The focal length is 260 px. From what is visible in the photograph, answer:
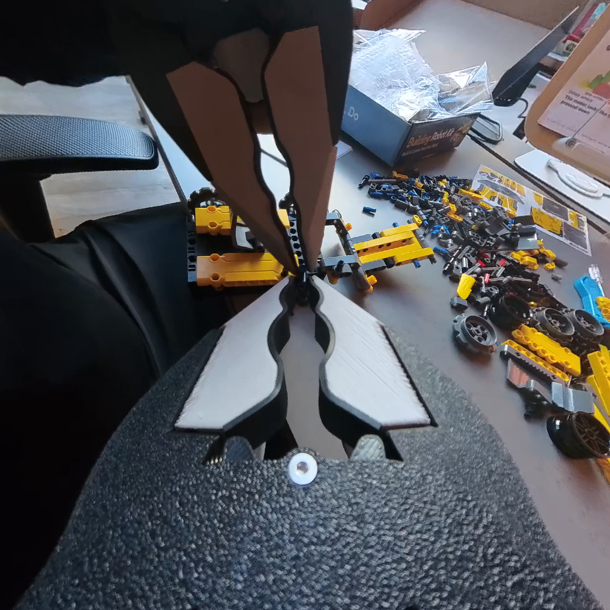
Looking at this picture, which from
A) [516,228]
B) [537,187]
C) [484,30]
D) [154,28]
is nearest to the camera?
[154,28]

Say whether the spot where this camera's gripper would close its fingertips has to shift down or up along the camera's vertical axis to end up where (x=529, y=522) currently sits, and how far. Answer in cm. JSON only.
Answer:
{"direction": "down", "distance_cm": 5.5}

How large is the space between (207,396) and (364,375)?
0.149 feet

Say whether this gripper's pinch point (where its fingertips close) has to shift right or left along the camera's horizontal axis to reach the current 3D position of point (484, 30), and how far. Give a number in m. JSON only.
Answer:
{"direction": "right", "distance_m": 0.349}

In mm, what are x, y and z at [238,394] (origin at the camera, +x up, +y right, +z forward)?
(-25, -18, 71)

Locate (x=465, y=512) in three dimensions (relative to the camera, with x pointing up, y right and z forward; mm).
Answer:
(-37, 29, 46)

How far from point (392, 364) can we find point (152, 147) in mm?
407

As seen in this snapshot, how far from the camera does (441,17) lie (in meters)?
0.531

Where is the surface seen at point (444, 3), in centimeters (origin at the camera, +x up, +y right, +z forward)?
(63.7, 29.6, 54.1)

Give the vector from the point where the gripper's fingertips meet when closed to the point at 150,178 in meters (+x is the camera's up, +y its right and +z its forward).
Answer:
(0.615, -0.767, 1.116)

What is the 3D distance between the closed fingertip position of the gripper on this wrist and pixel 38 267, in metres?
0.186

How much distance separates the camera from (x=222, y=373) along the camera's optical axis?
7.8 cm

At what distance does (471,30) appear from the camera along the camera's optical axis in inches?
19.81

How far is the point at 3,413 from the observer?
0.380ft

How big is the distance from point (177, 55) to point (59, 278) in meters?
0.179

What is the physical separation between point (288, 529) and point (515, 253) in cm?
39.9

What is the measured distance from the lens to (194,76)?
0.103 m

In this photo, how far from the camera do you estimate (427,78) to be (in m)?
0.407

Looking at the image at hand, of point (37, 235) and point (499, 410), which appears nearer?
point (499, 410)

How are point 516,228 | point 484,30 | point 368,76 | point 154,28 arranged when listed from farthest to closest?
1. point 484,30
2. point 368,76
3. point 516,228
4. point 154,28

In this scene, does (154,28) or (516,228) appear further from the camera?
(516,228)

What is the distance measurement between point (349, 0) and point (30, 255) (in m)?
0.241

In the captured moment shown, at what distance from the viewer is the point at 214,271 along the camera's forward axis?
0.583ft

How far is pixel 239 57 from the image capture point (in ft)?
0.380

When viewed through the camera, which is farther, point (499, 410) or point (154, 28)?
point (499, 410)

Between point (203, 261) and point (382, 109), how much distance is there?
0.333m

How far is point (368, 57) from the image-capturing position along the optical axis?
15.36 inches
